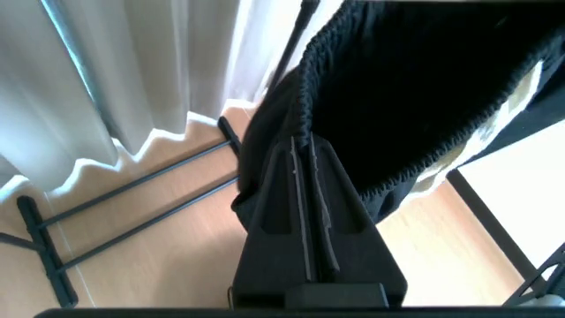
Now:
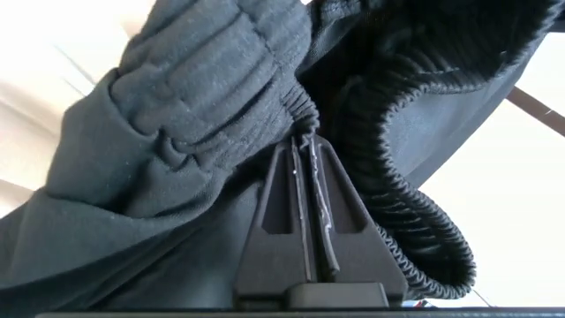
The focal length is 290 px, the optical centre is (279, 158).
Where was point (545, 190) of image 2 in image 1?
[438, 235]
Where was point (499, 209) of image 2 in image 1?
[403, 244]
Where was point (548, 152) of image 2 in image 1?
[446, 204]
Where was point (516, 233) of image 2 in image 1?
[411, 267]
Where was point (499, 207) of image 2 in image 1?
[403, 241]
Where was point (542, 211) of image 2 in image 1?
[433, 252]
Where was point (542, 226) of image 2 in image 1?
[430, 265]
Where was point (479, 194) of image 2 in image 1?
[391, 227]
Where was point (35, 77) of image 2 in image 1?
out of view
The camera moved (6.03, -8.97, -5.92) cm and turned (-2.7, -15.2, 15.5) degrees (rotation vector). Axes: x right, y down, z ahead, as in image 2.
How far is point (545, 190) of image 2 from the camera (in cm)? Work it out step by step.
Same point in image 1: (438, 235)
Lens distortion: small
With the camera's turn undone = (438, 235) rotated by (2.7, 15.2, -15.5) degrees = (573, 170)
Parallax in x = 573 − 545 = 28 px
Pixels from centre = 573 − 279 = 294 px
Depth = (focal length × move right − pixels from centre × move ahead) / parallax = (290 × 6.03 − 294 × (-5.92)) / 28 = (1748.7 − (-1740.48)) / 28 = 3489.18 / 28 = 124.6 cm
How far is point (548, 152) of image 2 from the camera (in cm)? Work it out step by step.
Same point in image 1: (446, 204)
Lens distortion: small
With the camera's turn undone = (446, 204) rotated by (2.7, 15.2, -15.5) degrees = (575, 130)
Parallax in x = 575 − 548 = 27 px
Pixels from centre = 575 − 279 = 296 px
Depth = (focal length × move right − pixels from centre × move ahead) / parallax = (290 × 6.03 − 296 × (-5.92)) / 27 = (1748.7 − (-1752.32)) / 27 = 3501.02 / 27 = 129.7 cm
